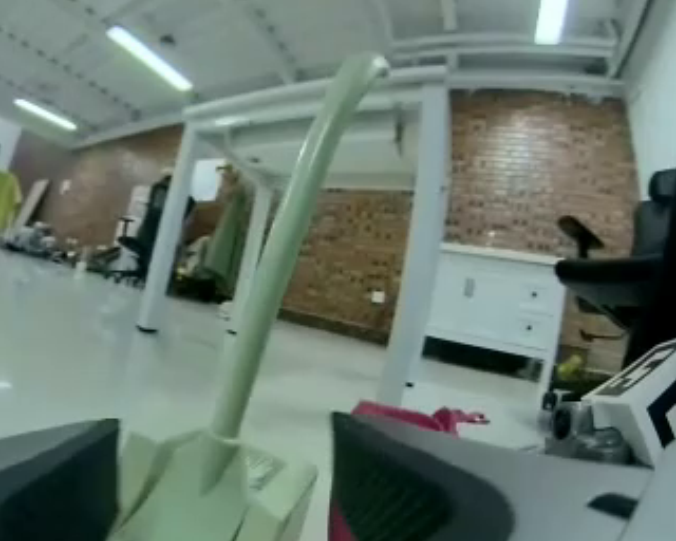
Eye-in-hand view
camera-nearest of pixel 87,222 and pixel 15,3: Pixel 15,3
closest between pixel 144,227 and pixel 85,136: Pixel 144,227
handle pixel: 290,231
